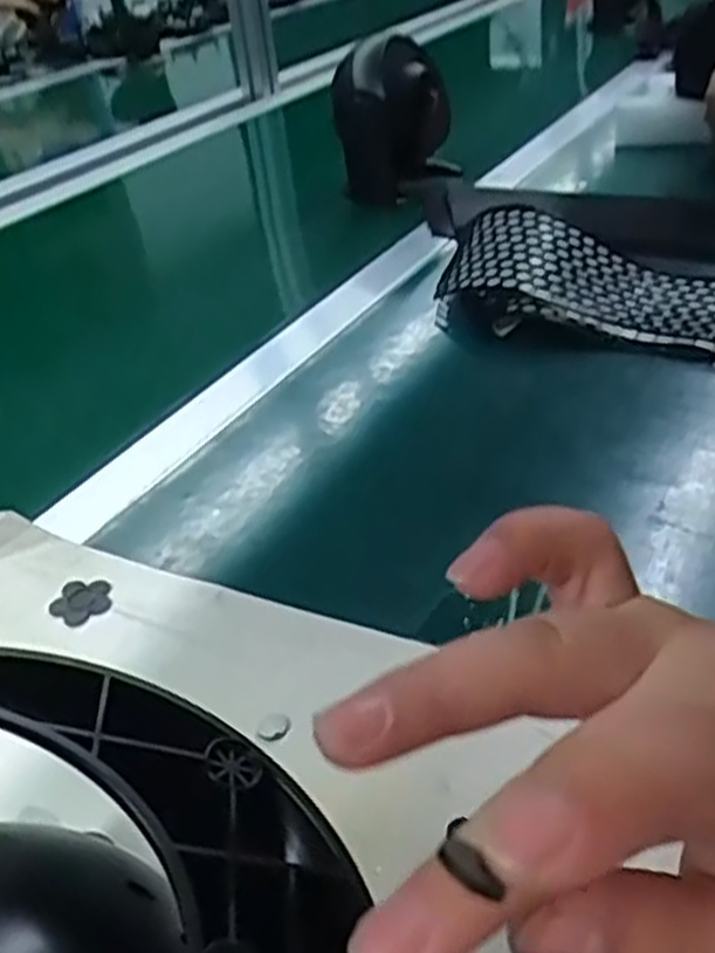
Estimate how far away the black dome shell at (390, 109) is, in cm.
85.5
